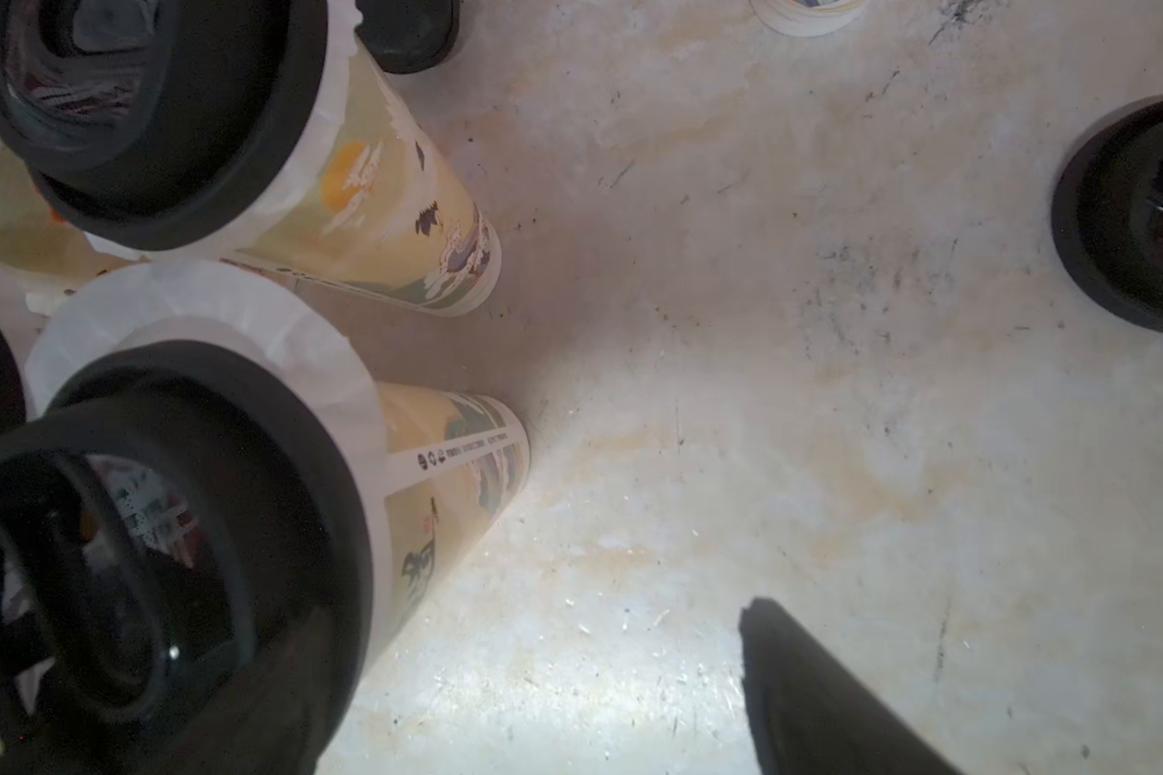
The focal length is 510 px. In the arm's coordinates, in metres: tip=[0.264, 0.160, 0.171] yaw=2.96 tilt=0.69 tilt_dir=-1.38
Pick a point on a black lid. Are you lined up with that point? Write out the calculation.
Black lid: at (170, 164)
Going straight down, the gripper lands at: (629, 528)
Offset right in the image ≈ -0.079 m
Offset up in the image ≈ 0.092 m
Image right, in the arm's axes = (cos(yaw), sin(yaw)) = (cos(2.96), sin(2.96)) = (-0.984, 0.181)
Image up, in the arm's axes = (-sin(yaw), cos(yaw)) = (-0.181, -0.984)
Move = offset right * image right + offset up * image up = -0.079 * (-0.984, 0.181) + 0.092 * (-0.181, -0.984) = (0.061, -0.105) m
New position = tip + move = (0.264, 0.160) + (0.061, -0.105) = (0.325, 0.055) m
Distance to move = sqrt(0.061^2 + (-0.105)^2) = 0.121 m
Lined up (within 0.02 m)? 0.121 >= 0.02, so no
